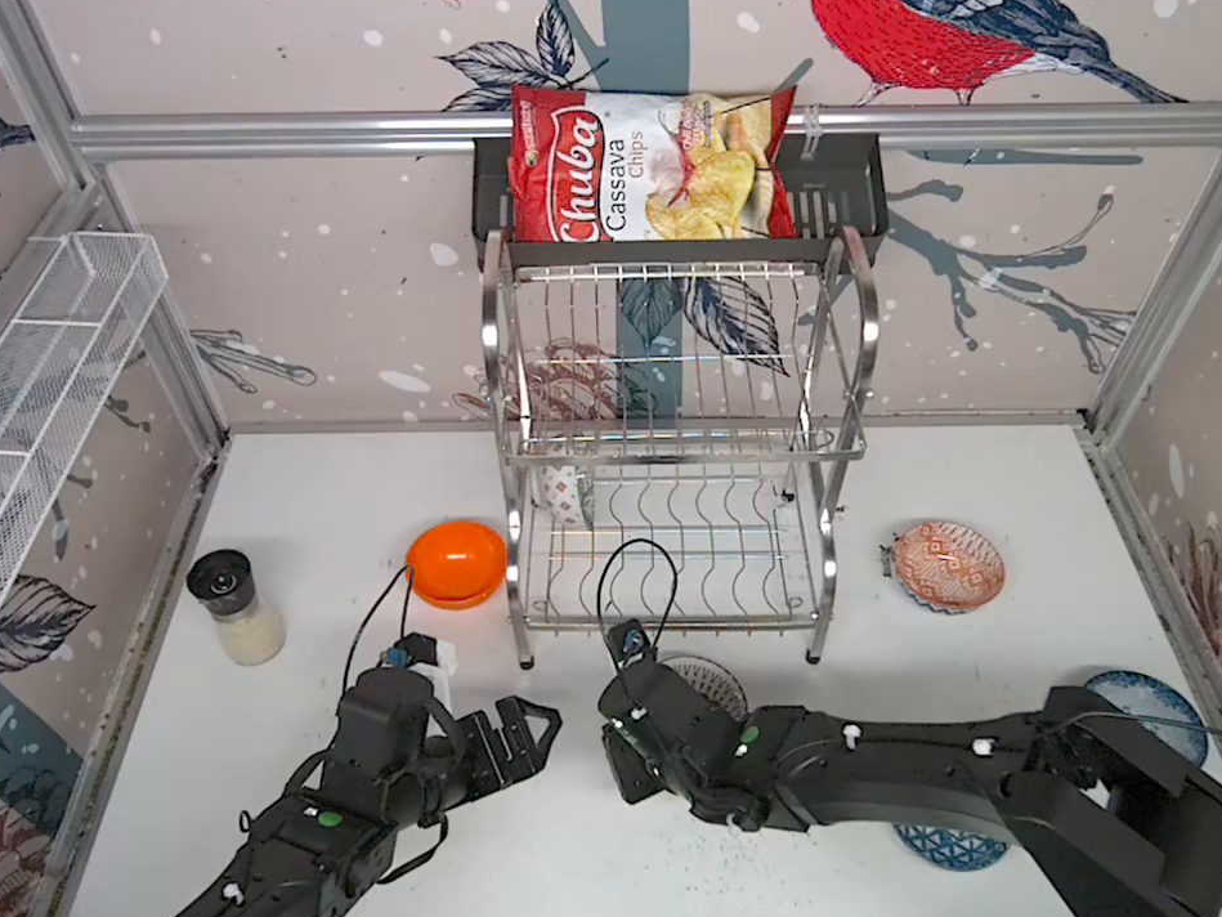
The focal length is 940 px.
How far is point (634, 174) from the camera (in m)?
0.910
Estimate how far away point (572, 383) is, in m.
1.260
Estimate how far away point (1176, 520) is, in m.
1.144
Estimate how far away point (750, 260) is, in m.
0.927
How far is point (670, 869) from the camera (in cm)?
86.9
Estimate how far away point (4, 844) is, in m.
0.865
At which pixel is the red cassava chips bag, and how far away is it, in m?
(589, 164), 0.905 m
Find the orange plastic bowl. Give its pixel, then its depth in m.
(456, 564), 1.057 m
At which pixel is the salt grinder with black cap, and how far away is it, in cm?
(224, 586), 94.2 cm
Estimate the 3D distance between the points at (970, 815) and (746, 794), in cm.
16.7
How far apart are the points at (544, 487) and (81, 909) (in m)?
0.587
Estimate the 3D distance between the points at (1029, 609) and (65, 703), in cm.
105.1
